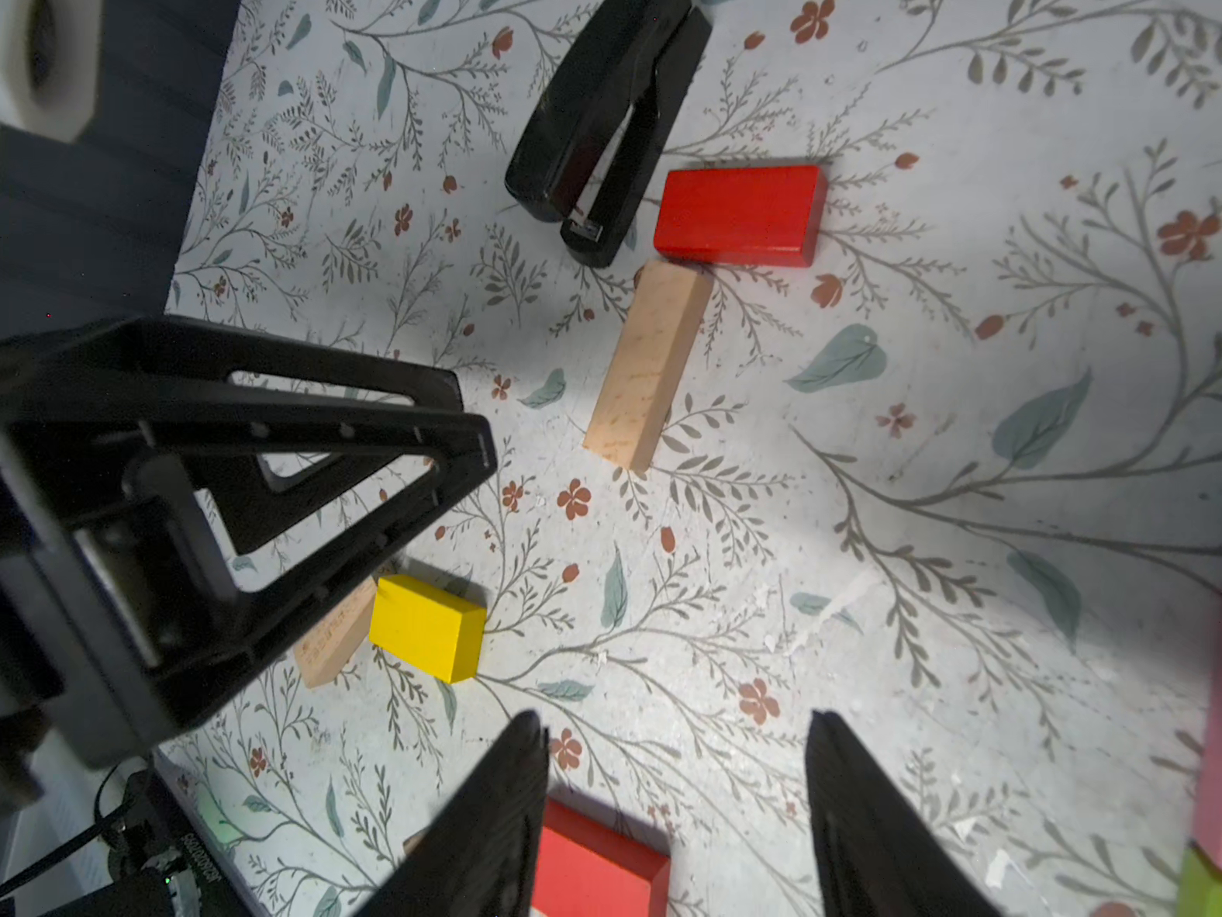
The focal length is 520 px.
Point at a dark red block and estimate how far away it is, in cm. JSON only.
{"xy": [742, 213], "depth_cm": 18.8}
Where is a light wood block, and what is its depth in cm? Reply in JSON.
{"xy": [665, 313], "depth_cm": 19.9}
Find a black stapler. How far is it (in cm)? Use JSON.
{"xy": [629, 65], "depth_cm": 19.4}
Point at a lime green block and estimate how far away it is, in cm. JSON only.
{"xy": [1218, 886], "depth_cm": 11.9}
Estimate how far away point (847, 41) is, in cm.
19.3
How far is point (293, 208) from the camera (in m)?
0.356
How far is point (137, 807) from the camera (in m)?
0.347
